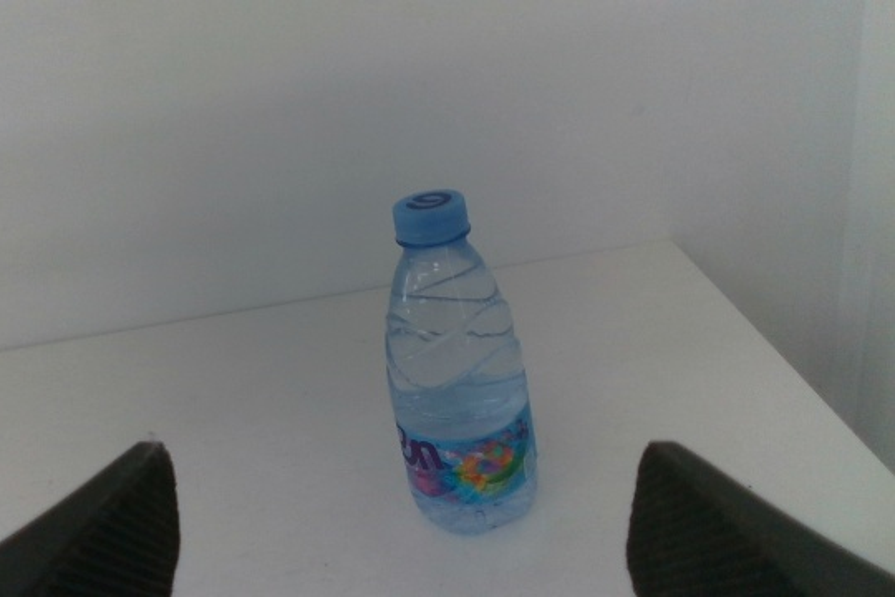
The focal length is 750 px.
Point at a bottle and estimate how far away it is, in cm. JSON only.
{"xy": [454, 364], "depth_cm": 33.2}
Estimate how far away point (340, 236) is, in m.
0.646
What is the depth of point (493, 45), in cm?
57.1
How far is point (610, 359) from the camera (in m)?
0.489
